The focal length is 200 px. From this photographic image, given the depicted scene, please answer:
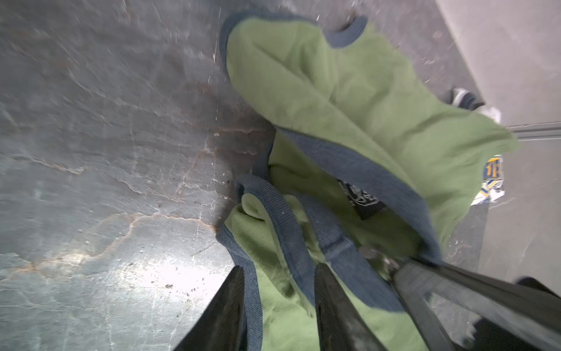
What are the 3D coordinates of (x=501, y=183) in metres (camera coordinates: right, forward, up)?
(0.579, 0.510, -0.035)

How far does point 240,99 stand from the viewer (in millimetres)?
203

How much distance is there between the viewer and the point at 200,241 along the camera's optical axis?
7.36 inches

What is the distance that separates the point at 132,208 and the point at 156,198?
1.8 cm

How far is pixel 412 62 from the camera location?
0.361 metres

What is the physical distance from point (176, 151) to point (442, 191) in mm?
500

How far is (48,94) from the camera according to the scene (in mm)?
136

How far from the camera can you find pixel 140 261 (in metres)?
0.164

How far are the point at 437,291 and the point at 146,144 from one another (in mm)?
213

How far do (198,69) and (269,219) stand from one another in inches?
5.81

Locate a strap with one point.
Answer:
(285, 231)

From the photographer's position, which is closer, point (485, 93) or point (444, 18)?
point (444, 18)

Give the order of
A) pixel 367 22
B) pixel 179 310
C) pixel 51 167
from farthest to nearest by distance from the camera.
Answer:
pixel 367 22
pixel 179 310
pixel 51 167

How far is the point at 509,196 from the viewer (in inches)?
24.04

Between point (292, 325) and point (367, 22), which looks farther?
point (367, 22)

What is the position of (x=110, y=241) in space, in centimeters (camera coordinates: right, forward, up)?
(-13.4, 15.4, -5.3)

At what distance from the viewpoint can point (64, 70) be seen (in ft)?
0.458

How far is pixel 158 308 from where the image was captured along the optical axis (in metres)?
0.171
